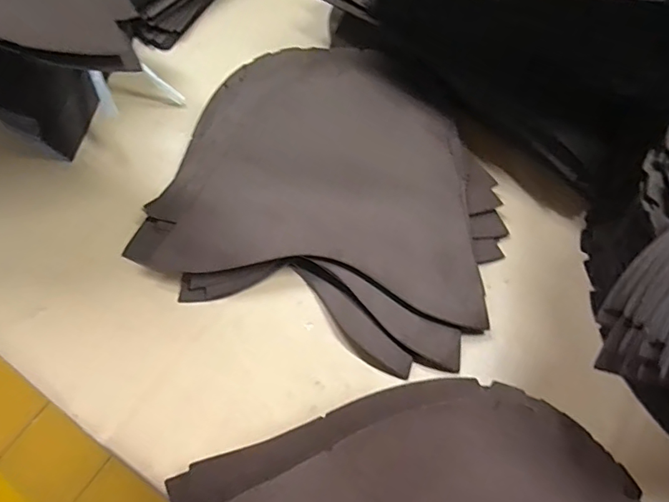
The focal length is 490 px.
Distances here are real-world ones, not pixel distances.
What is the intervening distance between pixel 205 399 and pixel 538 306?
265 mm

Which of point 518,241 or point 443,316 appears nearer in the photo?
point 443,316

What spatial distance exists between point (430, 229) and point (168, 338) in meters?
0.222

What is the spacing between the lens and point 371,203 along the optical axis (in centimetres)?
39.2

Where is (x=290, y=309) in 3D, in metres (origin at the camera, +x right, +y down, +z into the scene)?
(-0.035, 0.046, 0.389)

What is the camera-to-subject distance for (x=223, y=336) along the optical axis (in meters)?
0.382

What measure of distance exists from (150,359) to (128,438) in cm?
5.6

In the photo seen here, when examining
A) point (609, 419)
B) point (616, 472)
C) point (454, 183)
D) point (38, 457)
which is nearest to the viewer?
point (616, 472)

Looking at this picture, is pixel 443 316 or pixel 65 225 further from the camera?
pixel 65 225

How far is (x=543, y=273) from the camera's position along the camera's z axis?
400 mm

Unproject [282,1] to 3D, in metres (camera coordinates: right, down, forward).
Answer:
(-0.055, -0.261, 0.512)

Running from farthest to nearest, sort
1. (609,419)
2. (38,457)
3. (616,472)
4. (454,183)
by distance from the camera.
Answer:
(38,457)
(454,183)
(609,419)
(616,472)

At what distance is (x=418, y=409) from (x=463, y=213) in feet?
0.560

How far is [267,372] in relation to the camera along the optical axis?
0.366 metres

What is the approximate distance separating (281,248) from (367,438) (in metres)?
0.160

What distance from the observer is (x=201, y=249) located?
0.390m

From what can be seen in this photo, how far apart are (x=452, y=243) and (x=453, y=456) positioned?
0.163 metres

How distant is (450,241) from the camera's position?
15.37 inches

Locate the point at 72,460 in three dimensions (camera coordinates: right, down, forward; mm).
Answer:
(-582, 464, 1086)

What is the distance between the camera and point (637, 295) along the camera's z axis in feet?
0.887

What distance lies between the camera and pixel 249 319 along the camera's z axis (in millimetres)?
387

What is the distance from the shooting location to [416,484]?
288mm

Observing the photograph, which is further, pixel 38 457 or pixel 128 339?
pixel 38 457
